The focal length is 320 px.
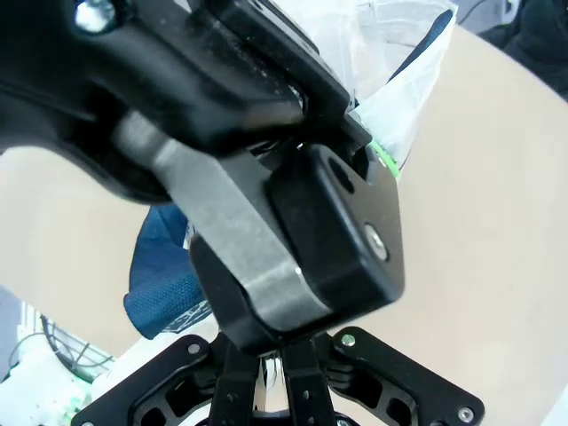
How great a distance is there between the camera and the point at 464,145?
14.29 inches

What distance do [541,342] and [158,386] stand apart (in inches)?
22.70

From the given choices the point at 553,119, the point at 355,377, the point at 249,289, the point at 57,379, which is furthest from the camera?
the point at 57,379

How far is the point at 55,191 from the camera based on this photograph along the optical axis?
1.235 feet

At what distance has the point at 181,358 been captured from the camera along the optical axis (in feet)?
0.301

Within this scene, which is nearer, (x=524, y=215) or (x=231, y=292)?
(x=231, y=292)

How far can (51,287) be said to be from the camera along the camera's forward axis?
0.383 m

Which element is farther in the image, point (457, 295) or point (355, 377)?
point (457, 295)

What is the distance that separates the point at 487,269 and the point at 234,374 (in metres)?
0.412

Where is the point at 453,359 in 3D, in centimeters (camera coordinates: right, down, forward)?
(24.1, 20.1, 38.5)

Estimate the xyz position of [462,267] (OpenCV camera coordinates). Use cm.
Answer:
(23.4, 6.3, 37.5)

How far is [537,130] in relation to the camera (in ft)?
1.172

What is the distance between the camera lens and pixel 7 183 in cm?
37.4

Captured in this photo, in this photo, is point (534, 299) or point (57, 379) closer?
point (534, 299)

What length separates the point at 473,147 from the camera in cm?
36.3

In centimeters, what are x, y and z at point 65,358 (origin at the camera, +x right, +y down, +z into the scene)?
(-46.4, 29.4, 52.3)

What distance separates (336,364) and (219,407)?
0.136 feet

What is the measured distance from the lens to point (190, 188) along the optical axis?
0.198 feet

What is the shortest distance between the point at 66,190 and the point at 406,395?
0.465 m

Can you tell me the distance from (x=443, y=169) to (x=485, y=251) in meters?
0.128

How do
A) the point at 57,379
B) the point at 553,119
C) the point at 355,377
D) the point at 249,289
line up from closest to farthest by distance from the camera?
the point at 249,289, the point at 355,377, the point at 553,119, the point at 57,379

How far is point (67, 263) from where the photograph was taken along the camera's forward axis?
0.382 meters

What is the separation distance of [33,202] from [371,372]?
49.9 centimetres
